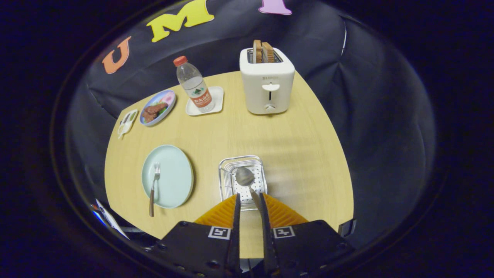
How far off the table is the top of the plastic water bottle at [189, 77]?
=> ~22cm.
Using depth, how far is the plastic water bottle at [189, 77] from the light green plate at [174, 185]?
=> ~32cm.
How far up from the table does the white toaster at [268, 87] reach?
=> ~17cm.
